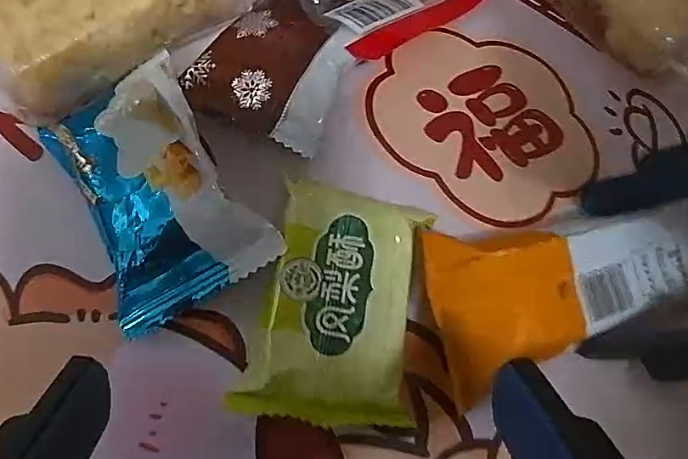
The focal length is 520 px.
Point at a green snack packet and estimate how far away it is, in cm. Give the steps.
Location: (333, 327)
Endpoints: (317, 424), (353, 195)
Span in the image = √((353 − 317)² + (424 − 195)²) = 232 px
Real span ≈ 6.2 cm
Depth = focal length × real span ÷ span in the image = 520 × 6.2 ÷ 232 = 13.9 cm
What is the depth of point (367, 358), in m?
0.130
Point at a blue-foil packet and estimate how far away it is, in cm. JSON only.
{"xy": [177, 239], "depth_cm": 13.6}
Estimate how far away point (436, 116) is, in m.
0.173
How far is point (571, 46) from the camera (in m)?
0.189
